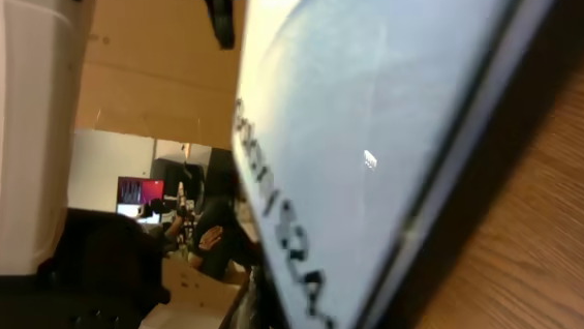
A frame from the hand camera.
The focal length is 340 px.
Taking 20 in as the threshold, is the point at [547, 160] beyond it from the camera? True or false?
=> false
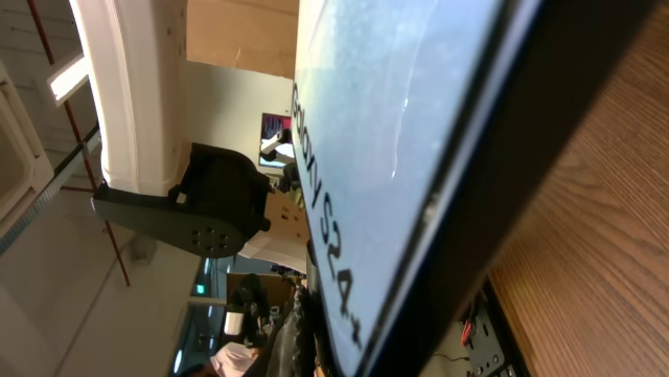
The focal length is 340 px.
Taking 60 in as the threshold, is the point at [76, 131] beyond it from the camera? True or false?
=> true
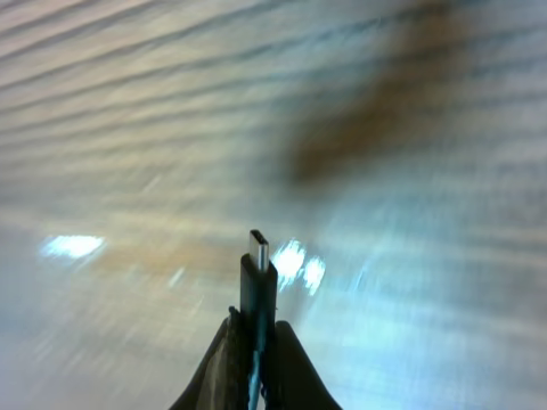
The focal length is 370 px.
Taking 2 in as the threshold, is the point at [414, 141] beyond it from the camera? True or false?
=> true
